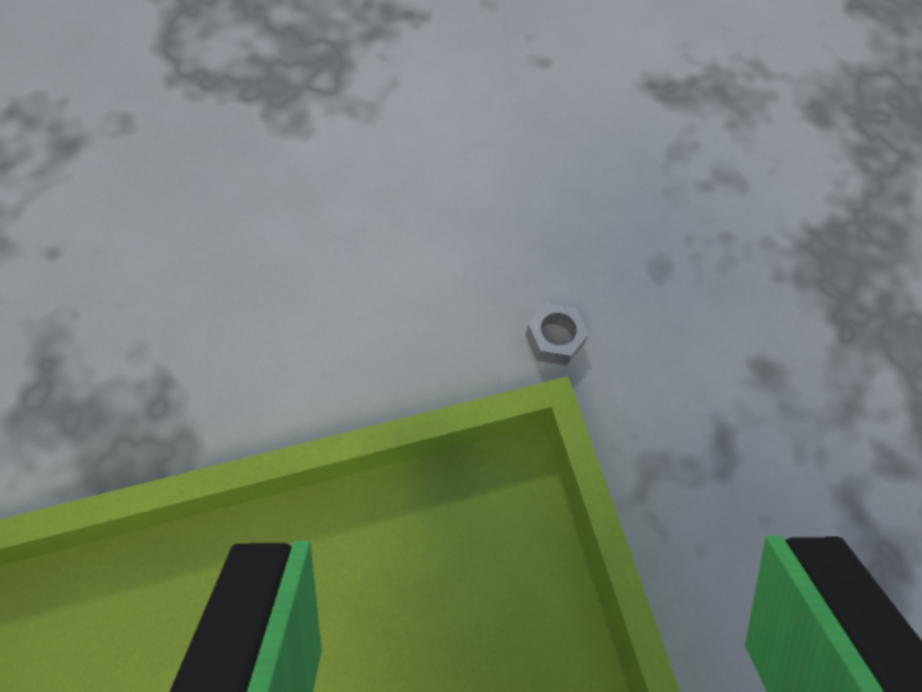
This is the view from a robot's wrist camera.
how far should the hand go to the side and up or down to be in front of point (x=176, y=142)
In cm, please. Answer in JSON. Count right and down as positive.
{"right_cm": -8.6, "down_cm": -3.8}

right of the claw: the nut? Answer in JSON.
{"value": true}

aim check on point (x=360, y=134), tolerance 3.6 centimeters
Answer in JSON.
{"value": false}

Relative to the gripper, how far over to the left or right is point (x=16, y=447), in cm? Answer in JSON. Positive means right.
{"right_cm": -11.0}

